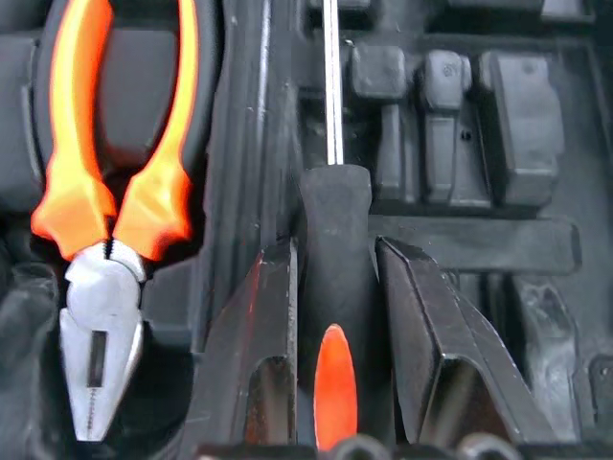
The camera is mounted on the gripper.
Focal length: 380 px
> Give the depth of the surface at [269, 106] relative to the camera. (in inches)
4.3 in
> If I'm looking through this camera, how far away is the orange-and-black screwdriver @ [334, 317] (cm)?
8.2 cm
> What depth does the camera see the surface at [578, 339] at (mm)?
106 mm
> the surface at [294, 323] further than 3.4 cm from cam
yes
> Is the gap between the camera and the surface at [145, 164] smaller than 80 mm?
no
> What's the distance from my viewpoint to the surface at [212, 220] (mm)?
100 mm
